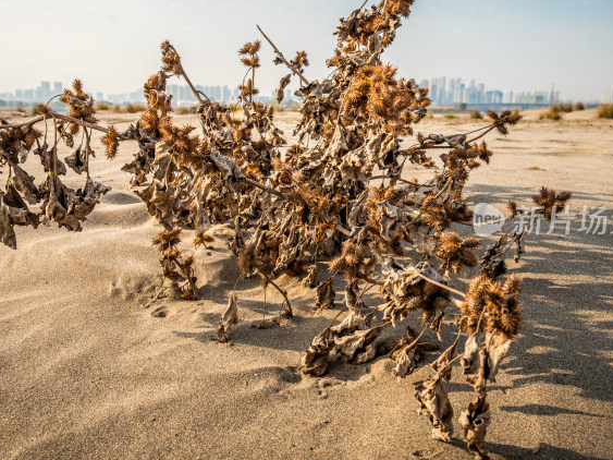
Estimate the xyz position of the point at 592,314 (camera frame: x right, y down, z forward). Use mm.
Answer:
(1494, 440, 2504)

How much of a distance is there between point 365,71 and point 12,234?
178 cm

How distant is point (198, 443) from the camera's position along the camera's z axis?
5.30 feet

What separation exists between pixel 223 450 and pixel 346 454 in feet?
1.39

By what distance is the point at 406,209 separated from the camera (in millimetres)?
2537

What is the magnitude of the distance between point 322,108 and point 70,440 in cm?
204

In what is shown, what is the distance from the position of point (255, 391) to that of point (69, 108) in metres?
1.37

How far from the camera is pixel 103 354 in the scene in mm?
2075

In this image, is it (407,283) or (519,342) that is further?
(519,342)

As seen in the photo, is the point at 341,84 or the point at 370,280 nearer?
the point at 370,280

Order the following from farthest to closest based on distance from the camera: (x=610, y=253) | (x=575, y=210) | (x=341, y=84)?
(x=575, y=210) → (x=610, y=253) → (x=341, y=84)

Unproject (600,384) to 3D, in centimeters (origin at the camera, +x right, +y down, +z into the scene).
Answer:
(119, 63, 196)

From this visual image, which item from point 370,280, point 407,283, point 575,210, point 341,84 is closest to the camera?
point 407,283

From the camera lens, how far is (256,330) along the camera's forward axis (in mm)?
2310

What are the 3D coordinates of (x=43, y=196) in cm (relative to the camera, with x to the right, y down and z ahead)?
(-116, -15, 194)

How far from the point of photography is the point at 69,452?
5.07ft

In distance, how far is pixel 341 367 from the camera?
203 cm

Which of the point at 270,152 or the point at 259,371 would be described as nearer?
the point at 259,371

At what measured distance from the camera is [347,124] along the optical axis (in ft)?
7.44

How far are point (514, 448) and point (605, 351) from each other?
882 millimetres

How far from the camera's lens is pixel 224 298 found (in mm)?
2650

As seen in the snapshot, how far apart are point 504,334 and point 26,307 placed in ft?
7.91

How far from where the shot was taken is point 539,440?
65.1 inches
